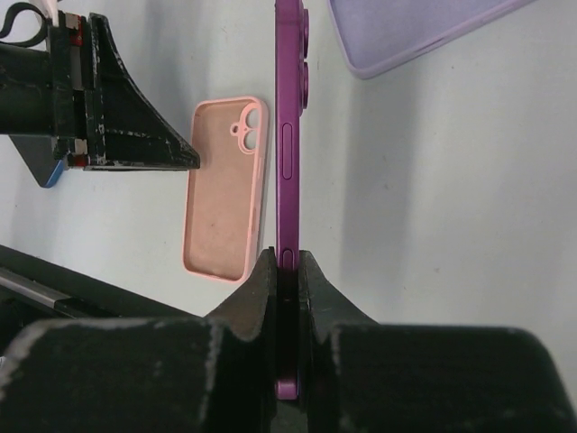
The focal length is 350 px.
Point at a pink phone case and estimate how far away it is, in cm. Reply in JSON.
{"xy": [225, 188], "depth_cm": 30.5}
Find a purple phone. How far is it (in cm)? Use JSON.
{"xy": [291, 13], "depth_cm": 10.9}
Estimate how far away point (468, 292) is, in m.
0.223
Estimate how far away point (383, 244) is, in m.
0.247
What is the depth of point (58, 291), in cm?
42.4
